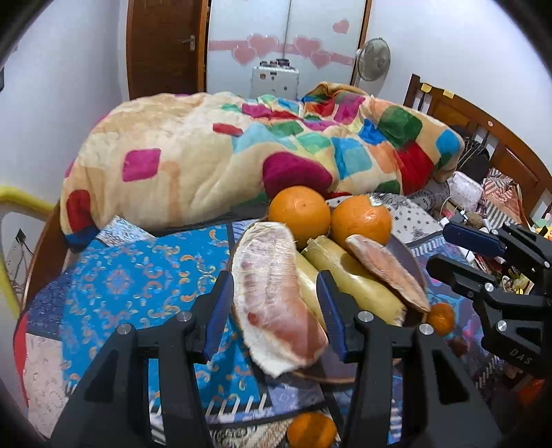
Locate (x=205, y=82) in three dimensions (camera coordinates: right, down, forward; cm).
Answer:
(-62.5, -122.3, 148.0)

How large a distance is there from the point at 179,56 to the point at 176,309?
2.533m

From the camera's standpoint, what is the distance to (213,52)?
1310mm

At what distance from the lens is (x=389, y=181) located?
49.7 centimetres

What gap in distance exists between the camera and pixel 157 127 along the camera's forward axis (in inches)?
17.85

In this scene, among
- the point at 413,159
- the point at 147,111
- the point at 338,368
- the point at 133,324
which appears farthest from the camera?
the point at 413,159

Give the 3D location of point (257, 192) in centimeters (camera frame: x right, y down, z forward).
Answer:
(-3.6, -5.6, 39.2)

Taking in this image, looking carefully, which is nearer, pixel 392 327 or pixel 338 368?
pixel 392 327

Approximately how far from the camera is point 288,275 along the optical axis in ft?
0.490

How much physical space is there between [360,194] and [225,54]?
5.714 ft

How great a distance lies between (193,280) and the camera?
0.615ft

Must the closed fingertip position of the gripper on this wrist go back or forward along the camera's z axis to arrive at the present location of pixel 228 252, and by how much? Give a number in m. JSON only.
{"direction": "forward", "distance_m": 0.086}

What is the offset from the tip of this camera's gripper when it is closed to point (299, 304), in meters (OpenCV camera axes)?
(0.016, 0.022, 0.009)

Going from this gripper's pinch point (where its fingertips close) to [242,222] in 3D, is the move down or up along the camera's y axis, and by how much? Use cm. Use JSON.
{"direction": "up", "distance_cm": 3.4}

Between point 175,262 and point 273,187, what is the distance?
0.243 metres

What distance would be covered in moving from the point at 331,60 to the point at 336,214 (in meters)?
2.106

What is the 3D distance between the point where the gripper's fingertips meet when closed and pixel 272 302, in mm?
20

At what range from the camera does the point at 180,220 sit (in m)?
0.366

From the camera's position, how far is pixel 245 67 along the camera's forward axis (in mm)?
1485

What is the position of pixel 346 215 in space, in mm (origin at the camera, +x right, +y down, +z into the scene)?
(67, -6, 196)

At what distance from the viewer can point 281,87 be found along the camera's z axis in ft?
4.488

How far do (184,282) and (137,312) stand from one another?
0.059 metres

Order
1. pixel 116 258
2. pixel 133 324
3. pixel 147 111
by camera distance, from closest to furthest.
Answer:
pixel 133 324, pixel 116 258, pixel 147 111

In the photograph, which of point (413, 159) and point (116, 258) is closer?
point (116, 258)

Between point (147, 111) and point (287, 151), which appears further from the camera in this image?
point (147, 111)

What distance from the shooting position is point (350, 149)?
522mm

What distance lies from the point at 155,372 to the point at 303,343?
123 mm
